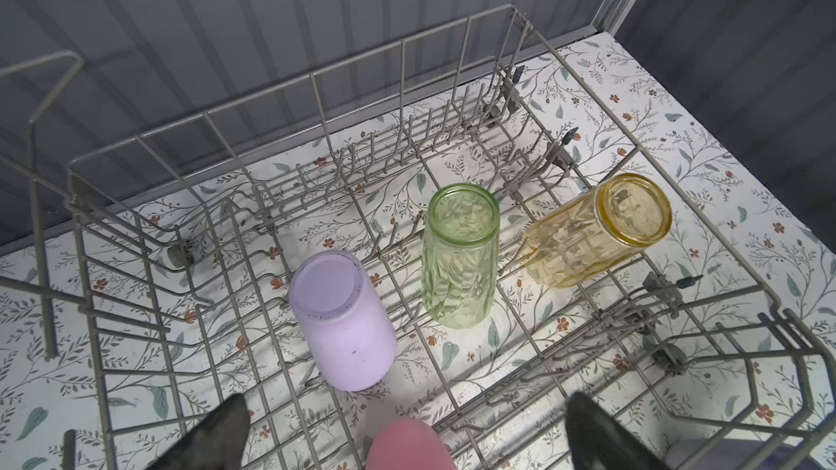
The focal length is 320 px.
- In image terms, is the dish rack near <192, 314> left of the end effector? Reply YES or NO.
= YES
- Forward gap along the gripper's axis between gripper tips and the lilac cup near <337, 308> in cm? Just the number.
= 11.8
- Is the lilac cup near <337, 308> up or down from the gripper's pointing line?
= down
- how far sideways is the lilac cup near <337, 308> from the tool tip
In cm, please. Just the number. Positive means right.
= -4.9
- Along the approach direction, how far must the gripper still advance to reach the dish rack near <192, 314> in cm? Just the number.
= 24.4
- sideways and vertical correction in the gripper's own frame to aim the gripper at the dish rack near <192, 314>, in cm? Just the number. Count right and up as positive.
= -26.3, -17.9
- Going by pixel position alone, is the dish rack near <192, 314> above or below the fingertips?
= above
